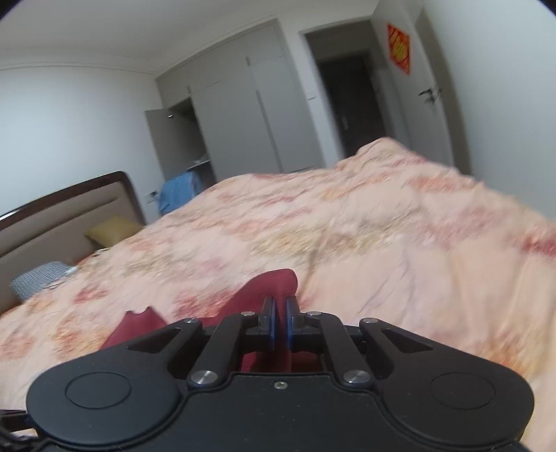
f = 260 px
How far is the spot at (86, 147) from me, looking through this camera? around 1824 mm
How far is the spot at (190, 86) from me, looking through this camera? around 2683 mm
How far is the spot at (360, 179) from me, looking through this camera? around 802 mm
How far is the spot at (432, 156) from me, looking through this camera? around 1976 mm
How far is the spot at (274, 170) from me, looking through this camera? around 2863 mm
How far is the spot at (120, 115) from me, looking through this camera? around 2216 mm
